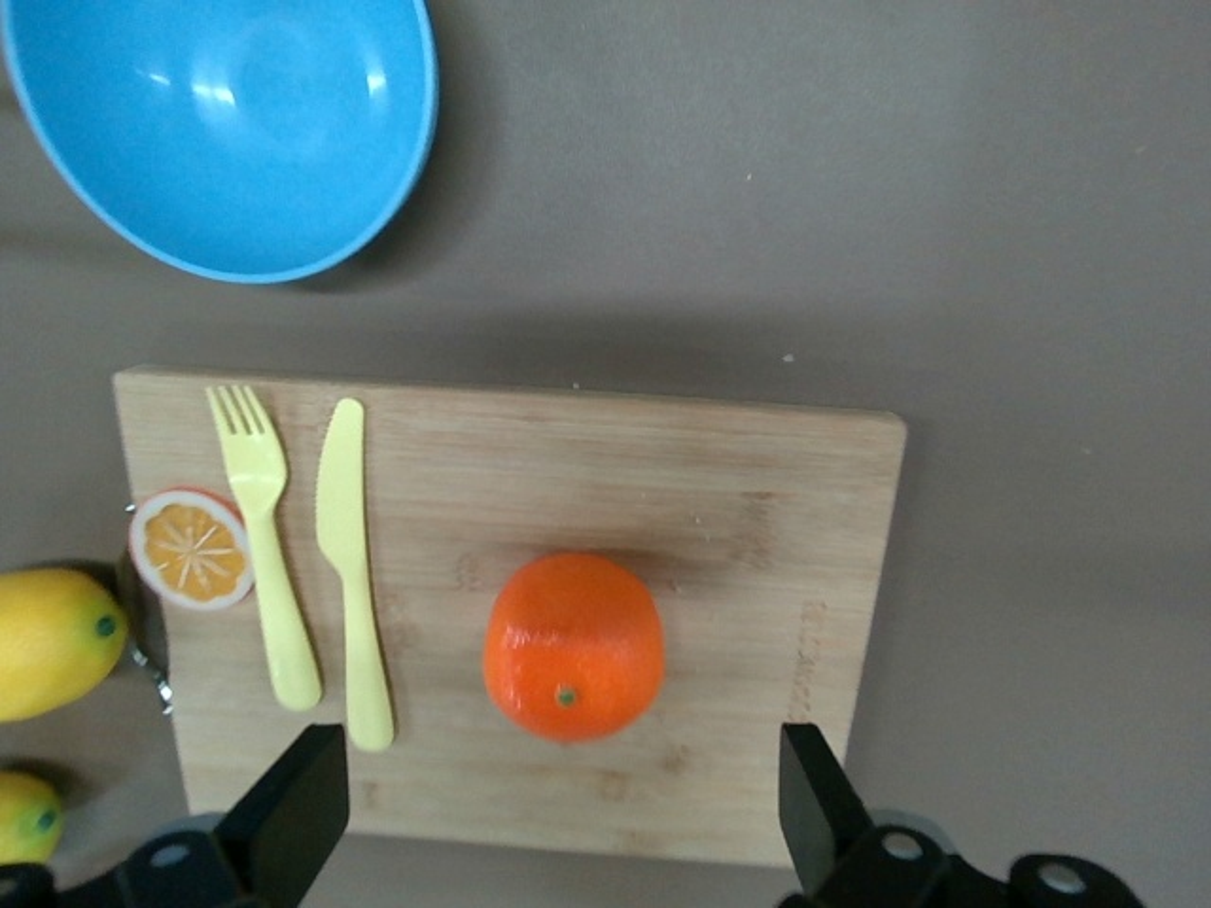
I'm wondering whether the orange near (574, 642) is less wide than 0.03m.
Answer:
no
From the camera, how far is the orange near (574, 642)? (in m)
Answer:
about 0.275m
